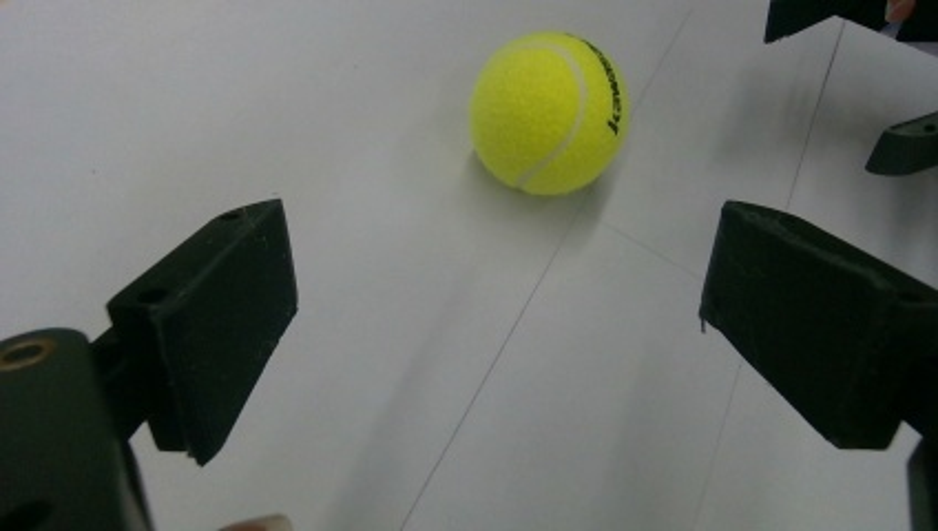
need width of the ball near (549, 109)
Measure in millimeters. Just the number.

63

